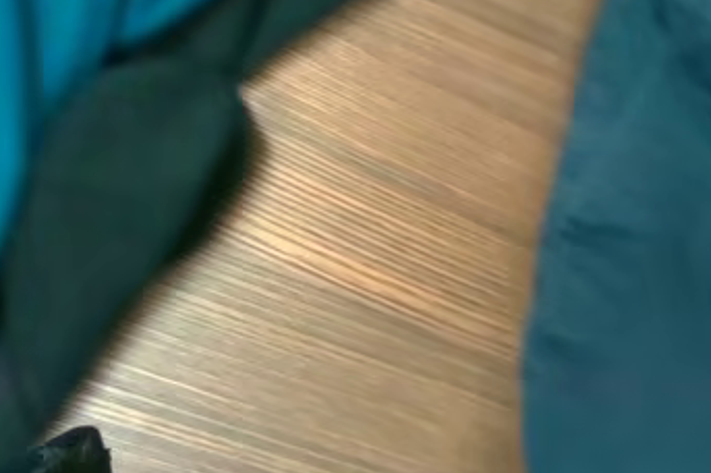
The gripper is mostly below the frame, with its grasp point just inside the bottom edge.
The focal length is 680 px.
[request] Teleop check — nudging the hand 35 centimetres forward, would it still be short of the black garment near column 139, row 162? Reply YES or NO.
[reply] NO
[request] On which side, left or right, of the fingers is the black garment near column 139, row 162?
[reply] Left
